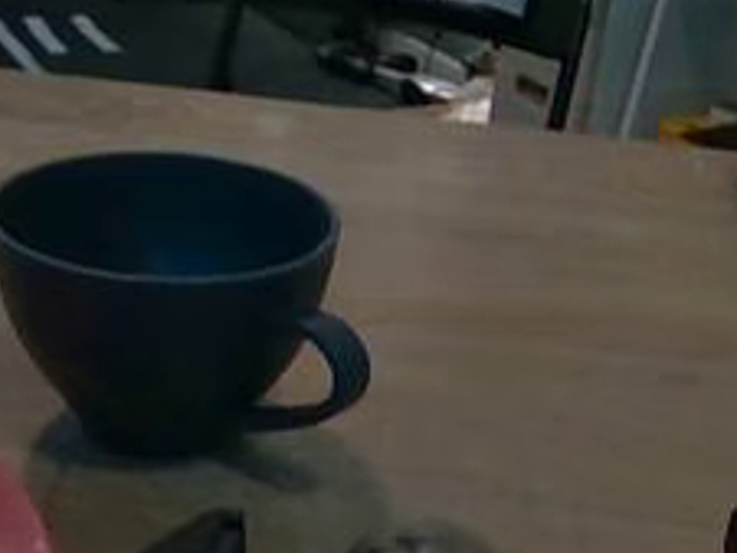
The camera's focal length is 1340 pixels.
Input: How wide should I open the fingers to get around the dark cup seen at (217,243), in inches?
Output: That'd be about 3.2 in.
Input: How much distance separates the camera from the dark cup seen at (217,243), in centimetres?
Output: Around 39.7 cm.
